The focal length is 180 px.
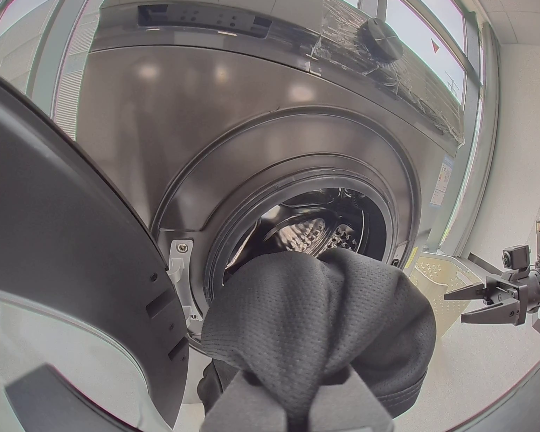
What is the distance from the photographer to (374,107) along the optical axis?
6.55 inches

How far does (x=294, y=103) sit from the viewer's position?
0.150m

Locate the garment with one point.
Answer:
(320, 322)

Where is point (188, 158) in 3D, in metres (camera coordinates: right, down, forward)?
(-0.070, -0.049, 0.147)

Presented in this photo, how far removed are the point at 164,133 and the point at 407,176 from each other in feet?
1.010

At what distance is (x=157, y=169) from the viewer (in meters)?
0.143

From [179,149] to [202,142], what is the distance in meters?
0.020

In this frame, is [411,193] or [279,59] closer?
[279,59]

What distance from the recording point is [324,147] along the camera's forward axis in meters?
0.180

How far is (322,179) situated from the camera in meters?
0.190

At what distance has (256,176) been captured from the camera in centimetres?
17.5

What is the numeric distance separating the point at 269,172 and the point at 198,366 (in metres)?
0.342

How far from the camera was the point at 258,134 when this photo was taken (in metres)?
0.157

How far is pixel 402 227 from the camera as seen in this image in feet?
0.892

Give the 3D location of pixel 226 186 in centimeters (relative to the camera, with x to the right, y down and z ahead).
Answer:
(-4.1, -2.8, 17.1)

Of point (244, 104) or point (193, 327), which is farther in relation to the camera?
point (193, 327)

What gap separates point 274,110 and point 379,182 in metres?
0.168
